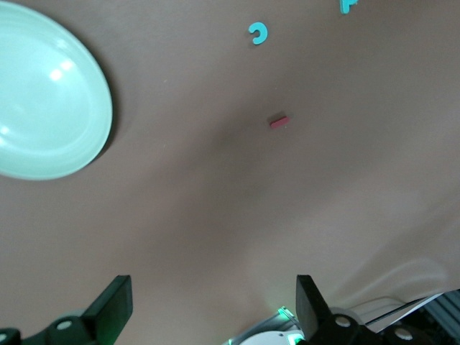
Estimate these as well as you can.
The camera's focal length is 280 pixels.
Check: the green plate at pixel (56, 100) lies to the left of the end effector? (yes/no)
Yes
Going 40 cm along the direction the fingers point: short of the green plate still? (yes/no)
No
